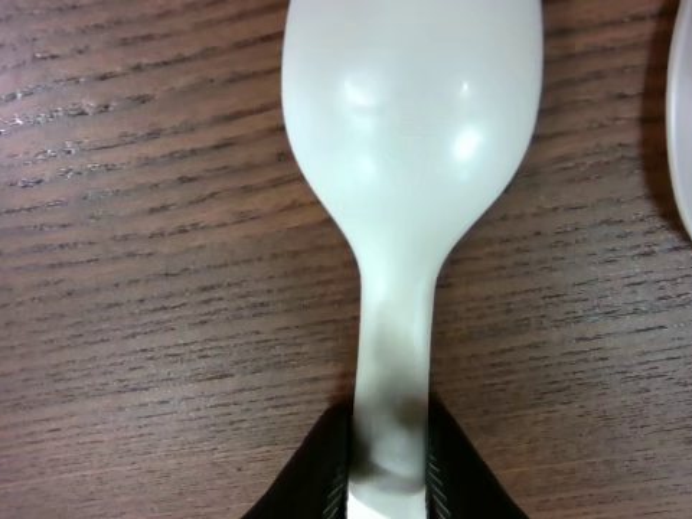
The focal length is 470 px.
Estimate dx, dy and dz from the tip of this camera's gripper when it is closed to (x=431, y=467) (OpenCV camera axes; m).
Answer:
(0.006, 0.000, -0.018)

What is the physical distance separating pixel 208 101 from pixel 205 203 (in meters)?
0.016

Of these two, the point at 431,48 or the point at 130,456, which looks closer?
the point at 431,48

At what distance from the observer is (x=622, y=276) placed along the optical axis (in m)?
0.077

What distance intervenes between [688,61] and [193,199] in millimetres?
77

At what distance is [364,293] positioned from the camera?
0.081 metres

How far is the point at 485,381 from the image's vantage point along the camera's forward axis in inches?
3.50

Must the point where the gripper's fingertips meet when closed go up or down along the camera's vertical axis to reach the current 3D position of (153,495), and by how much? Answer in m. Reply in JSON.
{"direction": "down", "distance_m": 0.018}

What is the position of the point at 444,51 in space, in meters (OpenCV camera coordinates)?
(0.013, -0.028, 0.061)

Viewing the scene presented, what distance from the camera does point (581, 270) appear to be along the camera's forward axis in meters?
0.078

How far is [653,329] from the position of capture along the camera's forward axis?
81 mm

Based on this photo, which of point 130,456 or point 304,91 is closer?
point 304,91

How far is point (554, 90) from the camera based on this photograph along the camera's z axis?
0.216 ft

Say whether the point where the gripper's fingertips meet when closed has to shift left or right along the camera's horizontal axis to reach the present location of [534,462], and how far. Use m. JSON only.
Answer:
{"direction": "right", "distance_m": 0.032}

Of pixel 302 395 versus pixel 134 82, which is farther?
pixel 302 395

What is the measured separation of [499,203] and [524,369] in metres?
0.034

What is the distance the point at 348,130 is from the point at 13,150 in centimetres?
5.3

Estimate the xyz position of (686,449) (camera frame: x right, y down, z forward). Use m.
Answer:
(0.072, 0.040, 0.093)

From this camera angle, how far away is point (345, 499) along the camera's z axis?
0.279ft

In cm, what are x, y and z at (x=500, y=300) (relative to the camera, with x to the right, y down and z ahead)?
(2.8, 0.7, 8.1)

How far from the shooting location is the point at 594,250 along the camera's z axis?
7.6 centimetres

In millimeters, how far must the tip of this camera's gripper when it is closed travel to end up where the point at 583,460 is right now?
44

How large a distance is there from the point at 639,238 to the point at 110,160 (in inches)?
3.41

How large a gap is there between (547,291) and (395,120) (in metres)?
0.041

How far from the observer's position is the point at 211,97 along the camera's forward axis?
71 millimetres
